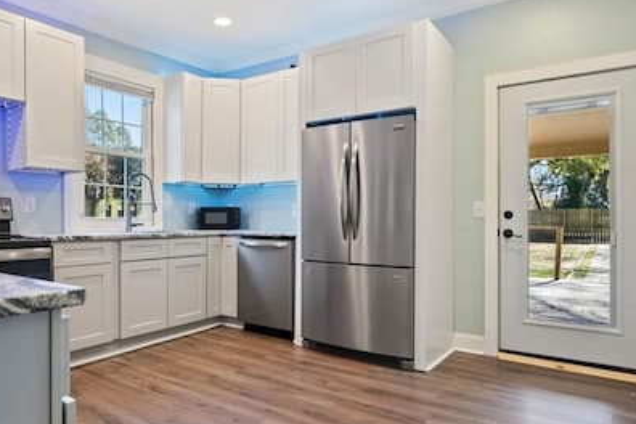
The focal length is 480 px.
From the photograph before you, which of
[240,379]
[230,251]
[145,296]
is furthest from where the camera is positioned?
[230,251]

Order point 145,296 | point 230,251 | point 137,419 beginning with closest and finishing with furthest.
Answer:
point 137,419 < point 145,296 < point 230,251

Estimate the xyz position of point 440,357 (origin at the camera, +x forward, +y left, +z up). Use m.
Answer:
(3.44, -0.84, -1.01)

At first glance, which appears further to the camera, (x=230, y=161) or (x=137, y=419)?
(x=230, y=161)

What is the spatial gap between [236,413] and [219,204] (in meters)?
2.85

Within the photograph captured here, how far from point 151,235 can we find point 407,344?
199 centimetres

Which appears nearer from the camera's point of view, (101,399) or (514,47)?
(101,399)

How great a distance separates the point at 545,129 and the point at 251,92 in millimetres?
2457

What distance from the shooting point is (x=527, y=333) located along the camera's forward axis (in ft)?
11.5

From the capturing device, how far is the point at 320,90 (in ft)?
11.9

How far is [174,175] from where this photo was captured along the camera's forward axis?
4.29m

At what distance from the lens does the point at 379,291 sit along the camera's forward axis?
3328 millimetres

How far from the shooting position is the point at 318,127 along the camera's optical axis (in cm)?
360

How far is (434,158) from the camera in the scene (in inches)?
133

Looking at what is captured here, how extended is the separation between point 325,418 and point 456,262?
5.89 ft

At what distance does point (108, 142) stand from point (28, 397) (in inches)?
141

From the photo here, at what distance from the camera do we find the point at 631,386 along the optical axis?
9.92ft

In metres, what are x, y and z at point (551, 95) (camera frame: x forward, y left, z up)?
(3.44, -1.55, 0.78)

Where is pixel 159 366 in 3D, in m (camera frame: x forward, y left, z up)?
(3.05, 1.05, -1.02)

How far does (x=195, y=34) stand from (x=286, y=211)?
1801 mm

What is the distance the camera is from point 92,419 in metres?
2.22

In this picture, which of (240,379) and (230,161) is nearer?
(240,379)

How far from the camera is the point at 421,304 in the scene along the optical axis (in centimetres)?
320
